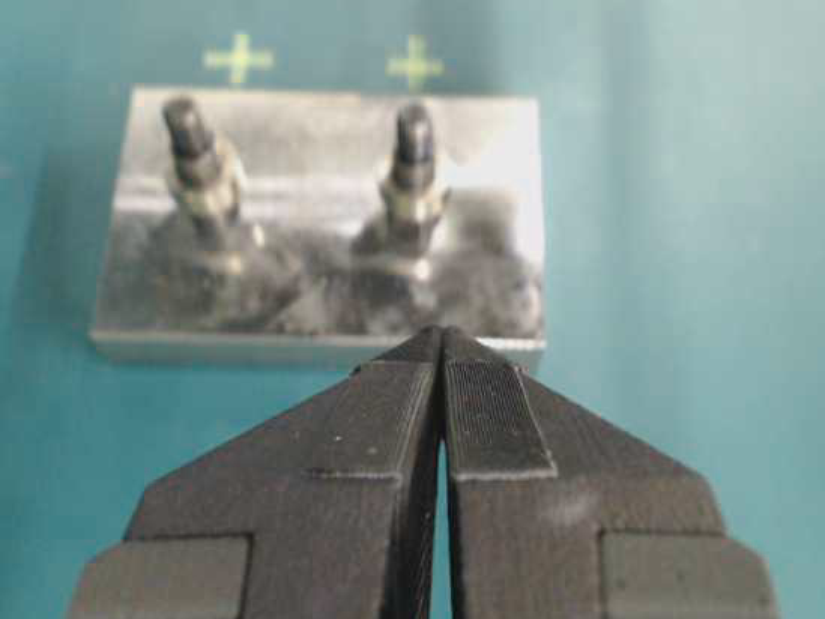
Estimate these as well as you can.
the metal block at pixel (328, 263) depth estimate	12.8 inches
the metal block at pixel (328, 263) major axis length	5.9 inches
